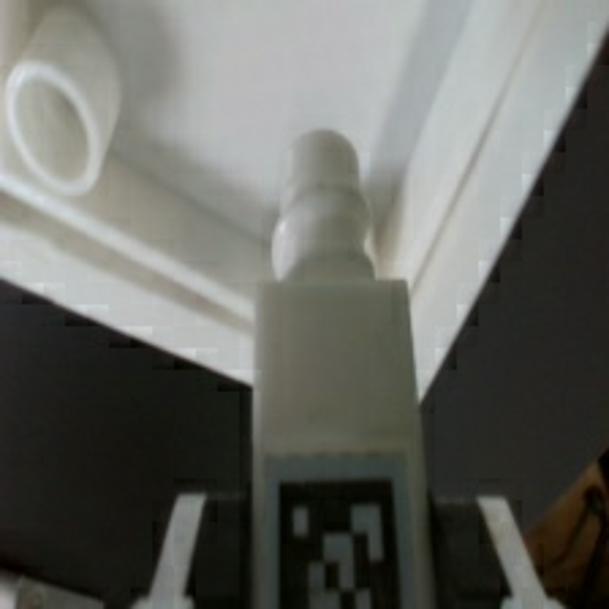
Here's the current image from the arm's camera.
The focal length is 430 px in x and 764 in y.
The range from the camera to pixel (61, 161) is 0.167 m.
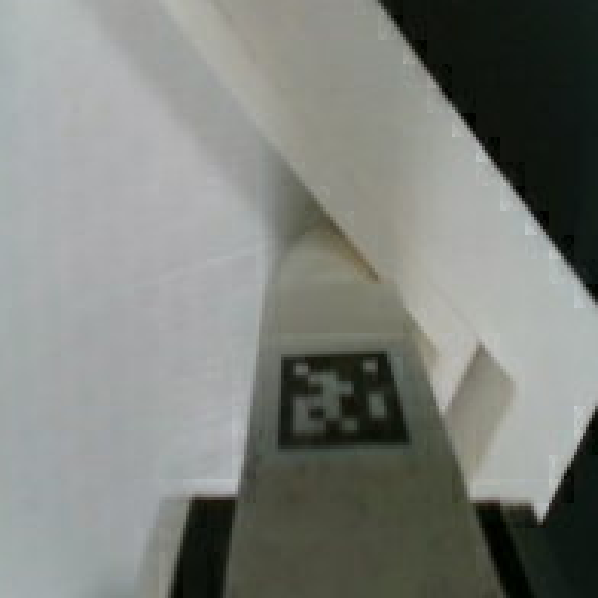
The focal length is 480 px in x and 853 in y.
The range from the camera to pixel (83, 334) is 0.143 m.
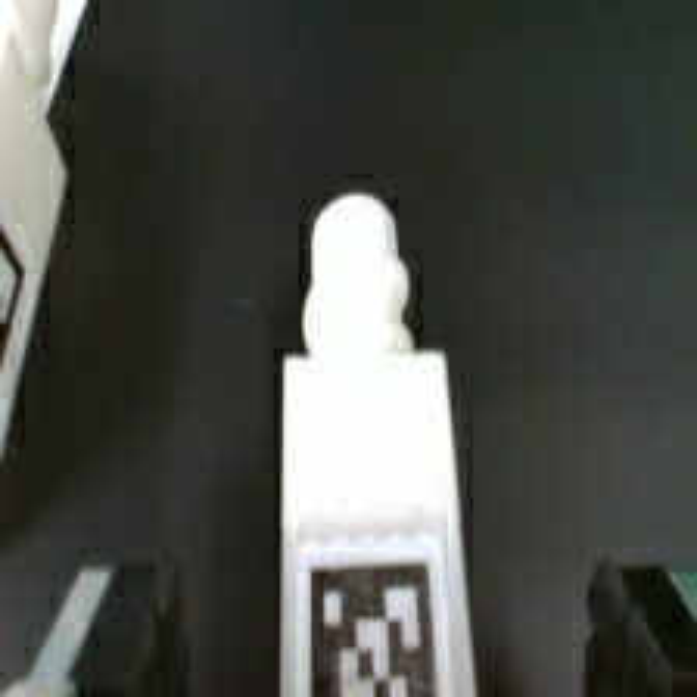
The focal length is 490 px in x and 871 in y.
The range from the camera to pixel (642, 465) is 0.122 m.
